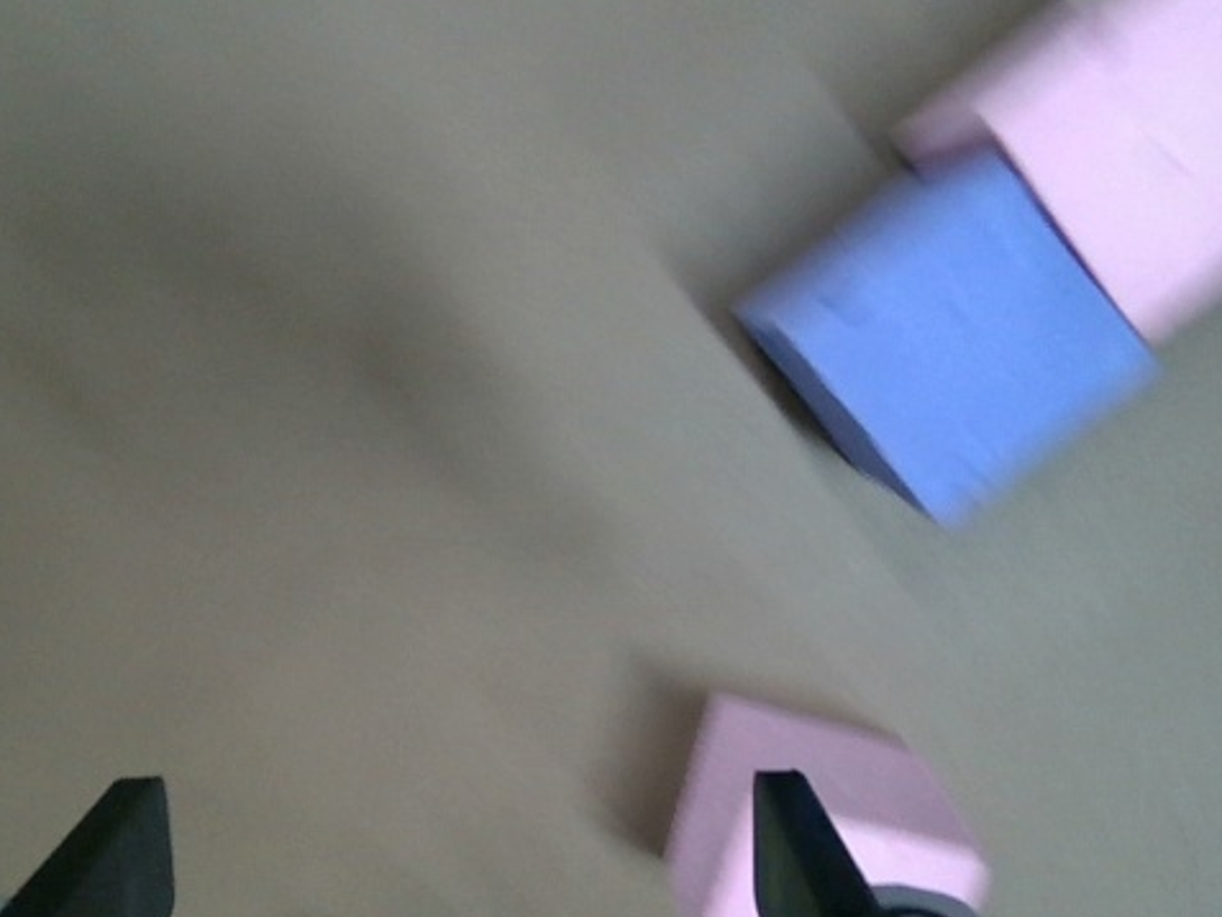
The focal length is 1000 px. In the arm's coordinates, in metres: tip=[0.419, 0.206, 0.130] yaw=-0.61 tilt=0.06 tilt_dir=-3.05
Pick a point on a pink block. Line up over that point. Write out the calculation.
Pink block: pixel (908, 836)
Going straight down, the gripper lands at: (508, 554)
Error right in the picture ≈ 0.101 m
Error up in the picture ≈ -0.055 m
Picture right, in the arm's axes = (cos(yaw), sin(yaw)) = (cos(-0.61), sin(-0.61)) = (0.820, -0.573)
Picture up, in the arm's axes = (-sin(yaw), cos(yaw)) = (0.573, 0.820)
Move = error right · picture right + error up · picture up = 0.101 · (0.820, -0.573) + (-0.055) · (0.573, 0.820) = (0.051, -0.103) m
New position = tip + move = (0.419, 0.206) + (0.051, -0.103) = (0.470, 0.103) m
Length of the move = √(0.051² + (-0.103)²) = 0.115 m
Lined up before the move (within 0.02 m)? 0.115 ≥ 0.02, so no
